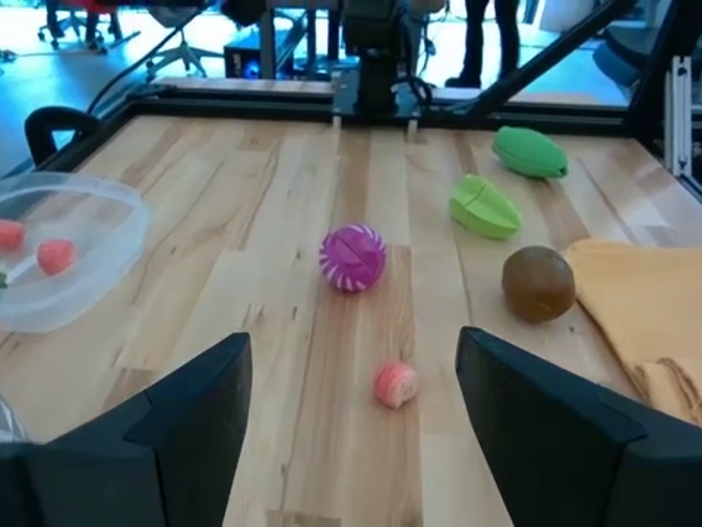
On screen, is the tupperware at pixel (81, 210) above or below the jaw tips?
above
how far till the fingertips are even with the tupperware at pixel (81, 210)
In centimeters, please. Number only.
37.5
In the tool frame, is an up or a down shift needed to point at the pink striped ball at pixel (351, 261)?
down
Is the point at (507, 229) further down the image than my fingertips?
no
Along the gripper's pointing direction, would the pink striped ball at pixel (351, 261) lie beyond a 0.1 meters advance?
yes
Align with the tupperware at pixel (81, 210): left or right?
left
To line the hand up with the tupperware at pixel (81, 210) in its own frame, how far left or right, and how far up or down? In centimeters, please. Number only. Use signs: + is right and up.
[-24.3, -5.3]
